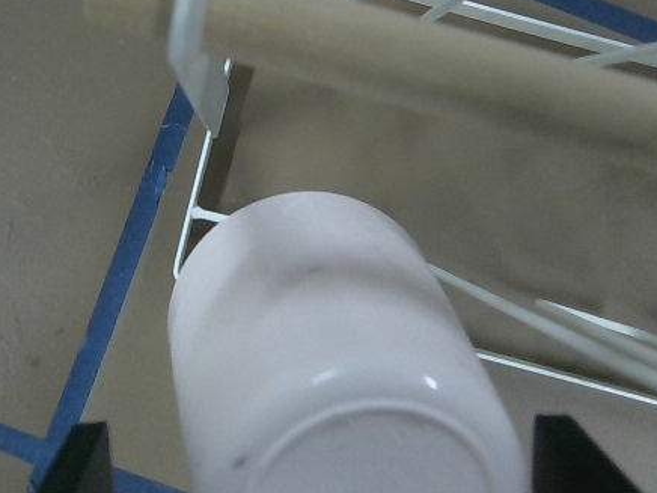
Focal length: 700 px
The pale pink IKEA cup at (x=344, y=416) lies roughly 2.1 in from the fingertips.
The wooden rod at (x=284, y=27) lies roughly 4.0 in from the fingertips.
